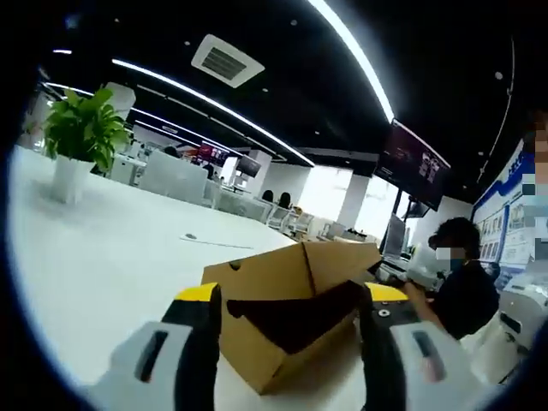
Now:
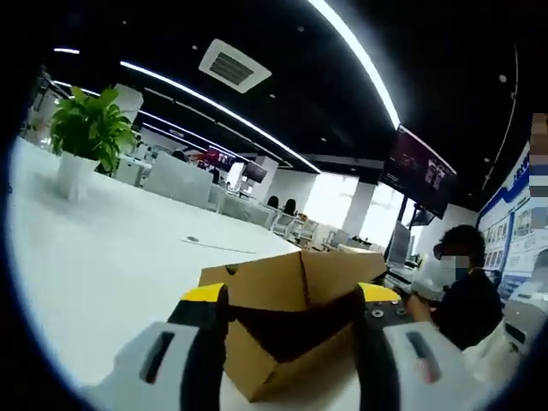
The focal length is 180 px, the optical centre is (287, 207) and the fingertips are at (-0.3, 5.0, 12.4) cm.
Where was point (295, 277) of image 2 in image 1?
[299, 268]
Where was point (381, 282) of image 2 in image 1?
[377, 271]
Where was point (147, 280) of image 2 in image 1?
[148, 280]
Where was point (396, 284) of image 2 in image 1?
[391, 273]
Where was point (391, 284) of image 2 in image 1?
[387, 273]
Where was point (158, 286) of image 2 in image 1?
[159, 285]
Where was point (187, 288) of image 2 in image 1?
[180, 288]
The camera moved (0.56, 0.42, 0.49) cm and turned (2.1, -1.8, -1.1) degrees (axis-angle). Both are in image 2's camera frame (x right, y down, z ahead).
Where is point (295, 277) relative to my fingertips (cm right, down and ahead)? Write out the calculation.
In image 1: (299, 268)
Lens distortion: too large to triangulate
Depth ≈ 10.2 cm
Right of the camera = (x - centre x) * depth / focal length = (295 - 287) * 10.2 / 180 = 0.5 cm
Down from the camera = (y - centre y) * depth / focal length = (277 - 207) * 10.2 / 180 = 4.0 cm
From the fingertips = (right, down, depth) - fingertips = (0.5, 4.0, 10.2) - (-0.3, 5.0, 12.4) = (0.8, -1.0, -2.2) cm
Between the fingers? yes
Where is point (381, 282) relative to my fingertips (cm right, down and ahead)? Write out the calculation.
In image 1: (377, 271)
Lens distortion: too large to triangulate
Depth ≈ 28.2 cm
Right of the camera ≈ 17.5 cm
Down from the camera ≈ 13.8 cm
From the fingertips = (right, down, depth) - fingertips = (17.5, 13.8, 28.2) - (-0.3, 5.0, 12.4) = (17.8, 8.8, 15.8) cm
Between the fingers? no
